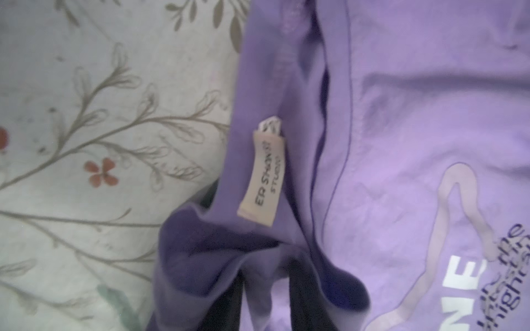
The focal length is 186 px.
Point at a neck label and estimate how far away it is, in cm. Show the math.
Pixel: (262, 177)
Endpoints: (253, 167), (284, 174)
Size in the image = √((284 - 253)² + (174 - 167)²) = 32 px
True size ≈ 1.5 cm
Distance = focal length · true size / size in the image = 186 · 1.5 / 32 = 8.7 cm
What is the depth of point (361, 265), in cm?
10.6
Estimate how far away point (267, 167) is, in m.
0.084
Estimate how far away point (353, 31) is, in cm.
8.1
